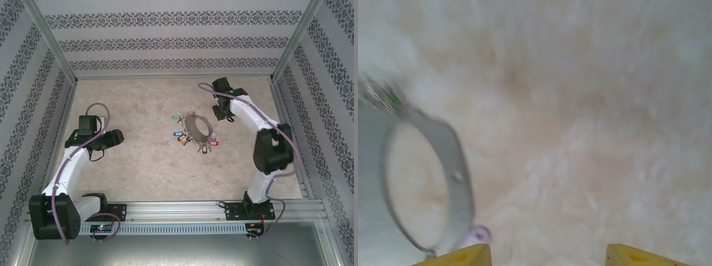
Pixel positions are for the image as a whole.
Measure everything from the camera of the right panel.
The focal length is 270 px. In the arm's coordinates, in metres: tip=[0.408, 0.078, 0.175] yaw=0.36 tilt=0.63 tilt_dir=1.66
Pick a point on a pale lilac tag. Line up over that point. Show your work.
Pale lilac tag: pixel (477, 235)
Spot straight below the gripper: (515, 220)
Gap right in the image ~ -0.035 m
Gap up in the image ~ -0.014 m
Image right, in the arm's axes = (cos(yaw), sin(yaw)) = (cos(0.36), sin(0.36)) = (0.936, 0.352)
Image up, in the arm's axes = (-sin(yaw), cos(yaw)) = (-0.352, 0.936)
Move = gap right * image right + gap up * image up = -0.035 * (0.936, 0.352) + (-0.014) * (-0.352, 0.936) = (-0.028, -0.025) m
Target = tip + move = (0.408, 0.078) + (-0.028, -0.025) = (0.380, 0.053) m
Distance to move = sqrt((-0.028)**2 + (-0.025)**2) = 0.038 m
Already lined up (within 0.02 m)? 0.038 >= 0.02, so no
